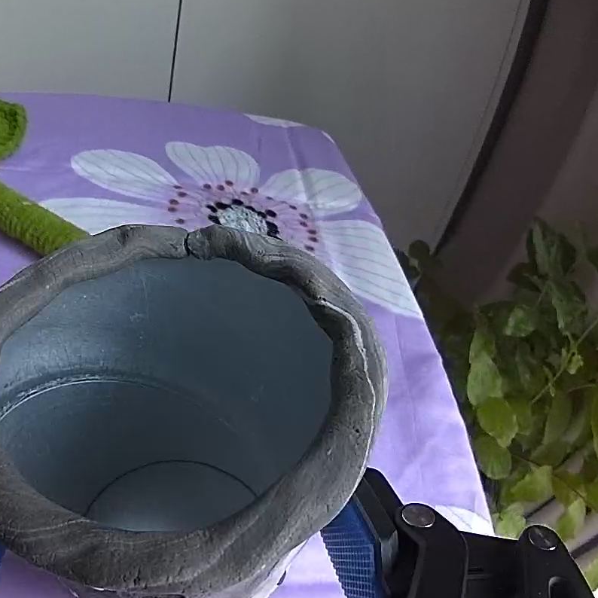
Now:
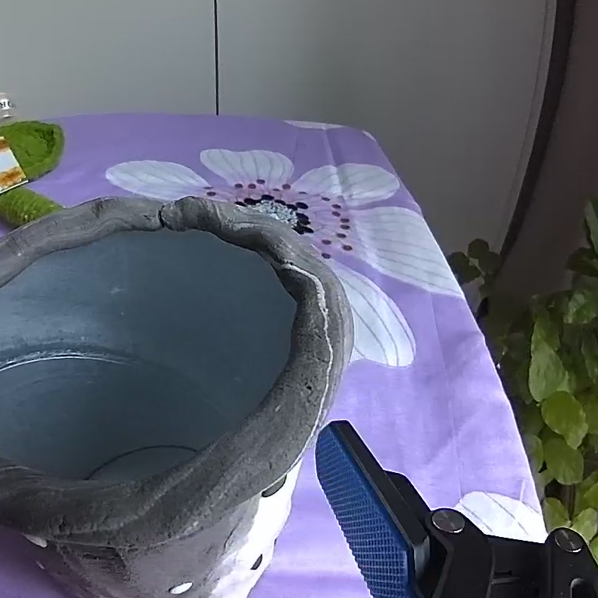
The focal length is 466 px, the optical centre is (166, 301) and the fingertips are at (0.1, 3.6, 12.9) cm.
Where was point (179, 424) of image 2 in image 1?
[189, 440]
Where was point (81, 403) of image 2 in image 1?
[96, 424]
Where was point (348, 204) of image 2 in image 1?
[314, 214]
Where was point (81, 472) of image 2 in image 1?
[94, 491]
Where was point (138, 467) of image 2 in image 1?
[157, 488]
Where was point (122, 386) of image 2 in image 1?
[136, 406]
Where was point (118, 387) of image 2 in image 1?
[132, 407]
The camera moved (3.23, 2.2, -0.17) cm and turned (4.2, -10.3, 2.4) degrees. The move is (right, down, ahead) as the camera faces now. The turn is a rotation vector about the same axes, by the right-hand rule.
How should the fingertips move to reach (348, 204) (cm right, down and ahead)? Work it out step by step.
In image 1: (314, 214)
Lens distortion: too large to triangulate
Depth by eye: about 29.5 cm
Right of the camera: about 12.4 cm
Down from the camera: about -6.6 cm
From the fingertips = (right, down, depth) - fingertips = (12.4, -6.6, 29.5) - (0.1, 3.6, 12.9) = (12.3, -10.2, 16.6) cm
Between the fingers? no
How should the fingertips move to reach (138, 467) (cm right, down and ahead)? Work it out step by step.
In image 1: (157, 488)
Lens distortion: small
With the camera's turn undone = (157, 488) rotated by (-4.2, 10.3, -2.4) degrees = (252, 531)
Parallax in x = 252 - 138 = 114 px
Pixels from centre = 252 - 166 = 86 px
Depth = (focal length * move right - pixels from centre * move ahead) / parallax = (466 * 3.23 - 86 * (-0.17)) / 114 = (1505.18 - (-14.62)) / 114 = 1519.8 / 114 = 13.3 cm
Right of the camera: about -0.8 cm
Down from the camera: about 5.0 cm
From the fingertips = (right, down, depth) - fingertips = (-0.8, 5.0, 13.3) - (0.1, 3.6, 12.9) = (-0.9, 1.4, 0.4) cm
Between the fingers? maybe
